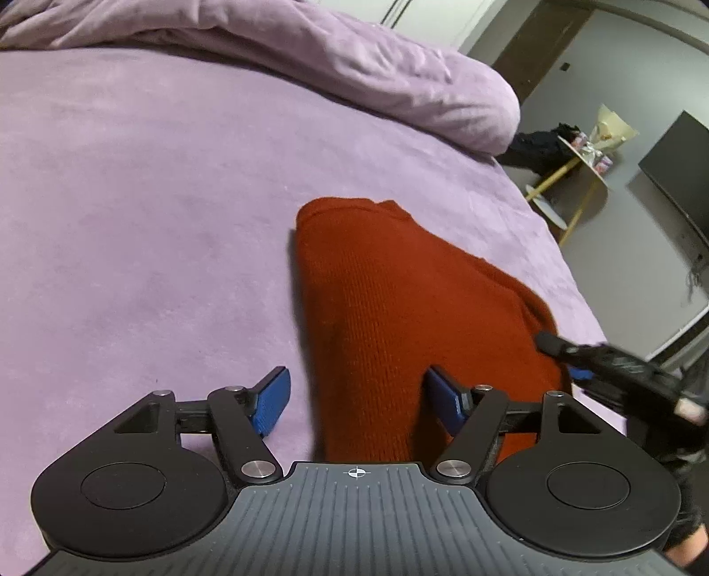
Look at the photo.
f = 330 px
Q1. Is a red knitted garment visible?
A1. yes

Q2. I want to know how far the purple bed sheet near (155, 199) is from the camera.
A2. ~21 cm

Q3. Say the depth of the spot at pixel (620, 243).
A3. ~143 cm

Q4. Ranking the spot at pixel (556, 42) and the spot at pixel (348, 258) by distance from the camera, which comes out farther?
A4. the spot at pixel (556, 42)

